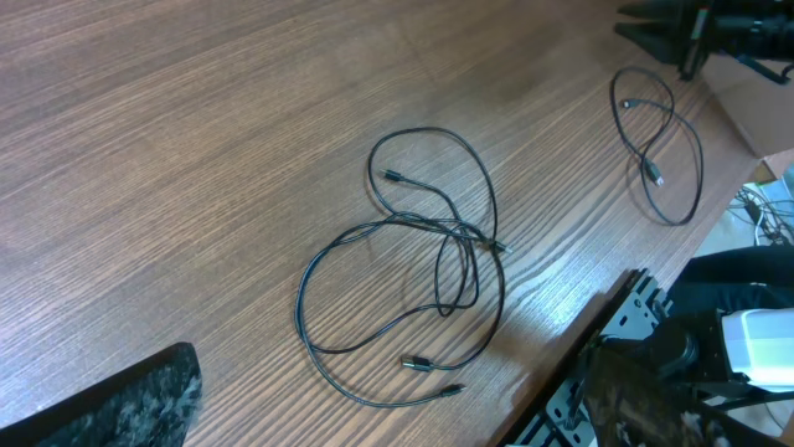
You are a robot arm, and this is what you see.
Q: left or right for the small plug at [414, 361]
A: right
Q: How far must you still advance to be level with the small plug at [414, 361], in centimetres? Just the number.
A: 23.3
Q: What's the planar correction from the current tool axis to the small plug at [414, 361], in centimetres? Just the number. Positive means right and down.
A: 1.7, 23.2
